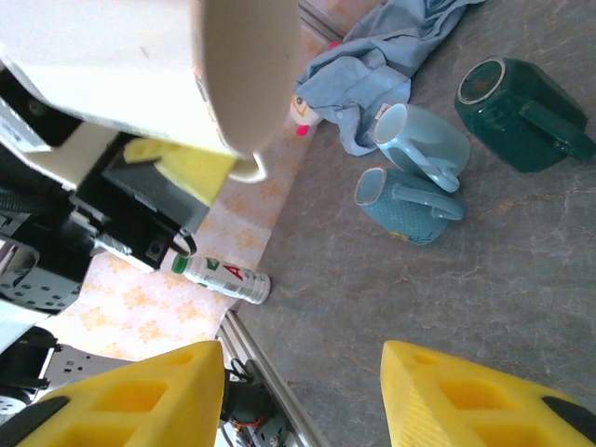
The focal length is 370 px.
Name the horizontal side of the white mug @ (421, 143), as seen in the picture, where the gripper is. left
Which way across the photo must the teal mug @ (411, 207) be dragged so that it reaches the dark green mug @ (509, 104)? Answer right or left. right
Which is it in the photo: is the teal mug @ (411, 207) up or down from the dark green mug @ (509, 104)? down
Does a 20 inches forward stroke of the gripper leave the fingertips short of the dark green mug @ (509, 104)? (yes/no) no
